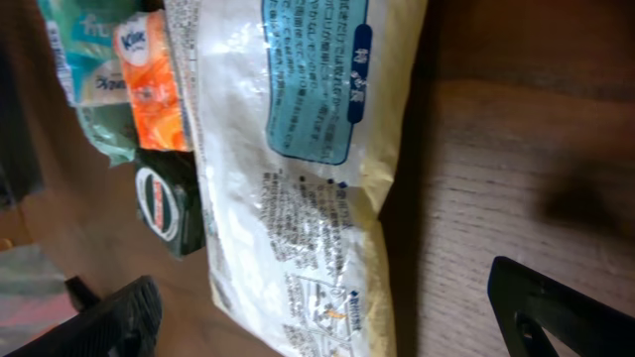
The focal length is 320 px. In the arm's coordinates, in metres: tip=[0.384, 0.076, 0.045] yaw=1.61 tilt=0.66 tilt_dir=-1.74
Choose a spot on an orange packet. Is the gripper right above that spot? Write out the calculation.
Orange packet: pixel (142, 49)
Going straight down, the gripper lands at: (348, 266)
Offset right in the picture ~ -0.136 m
Offset up in the picture ~ 0.076 m
Picture right, in the arm's axes = (cos(yaw), sin(yaw)) = (cos(1.61), sin(1.61)) = (-0.039, 0.999)
Picture up, in the arm's axes = (-sin(yaw), cos(yaw)) = (-0.999, -0.039)
Move = offset right * picture right + offset up * picture up = -0.136 * (-0.039, 0.999) + 0.076 * (-0.999, -0.039) = (-0.071, -0.139) m
Target = tip + move = (0.384, 0.076) + (-0.071, -0.139) = (0.313, -0.063) m
Length of the move = sqrt((-0.071)**2 + (-0.139)**2) = 0.156 m
Lined up (within 0.02 m)? 0.156 >= 0.02, so no
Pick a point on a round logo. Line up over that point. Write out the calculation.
Round logo: pixel (157, 202)
Going straight down, the gripper lands at: (348, 266)
Offset right in the picture ~ -0.171 m
Offset up in the picture ~ -0.024 m (as if seen from straight overhead; perspective puts the point's pixel above the landing spot)
Picture right, in the arm's axes = (cos(yaw), sin(yaw)) = (cos(1.61), sin(1.61)) = (-0.039, 0.999)
Picture up, in the arm's axes = (-sin(yaw), cos(yaw)) = (-0.999, -0.039)
Move = offset right * picture right + offset up * picture up = -0.171 * (-0.039, 0.999) + (-0.024) * (-0.999, -0.039) = (0.031, -0.170) m
Target = tip + move = (0.384, 0.076) + (0.031, -0.170) = (0.415, -0.094) m
Length of the move = sqrt(0.031**2 + (-0.170)**2) = 0.173 m
Lined up before the move (within 0.02 m)? 0.173 >= 0.02, so no
